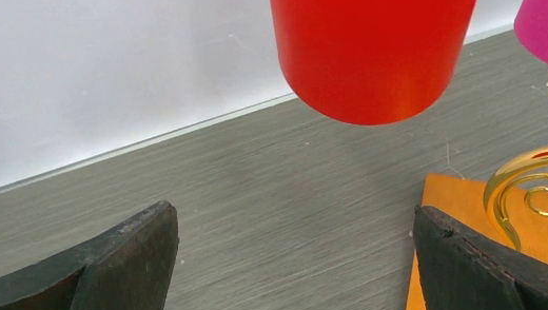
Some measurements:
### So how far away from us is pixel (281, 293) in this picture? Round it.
From where the picture was taken, pixel (281, 293) is about 37 cm away.

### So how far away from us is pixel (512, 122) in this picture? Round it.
From where the picture was taken, pixel (512, 122) is about 46 cm away.

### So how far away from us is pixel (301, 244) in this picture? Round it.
From where the picture was taken, pixel (301, 244) is about 40 cm away.

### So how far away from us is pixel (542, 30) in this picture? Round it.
From where the picture was taken, pixel (542, 30) is about 24 cm away.

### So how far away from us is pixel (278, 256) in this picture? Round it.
From where the picture was taken, pixel (278, 256) is about 39 cm away.

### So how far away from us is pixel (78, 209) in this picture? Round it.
From where the picture was taken, pixel (78, 209) is about 46 cm away.

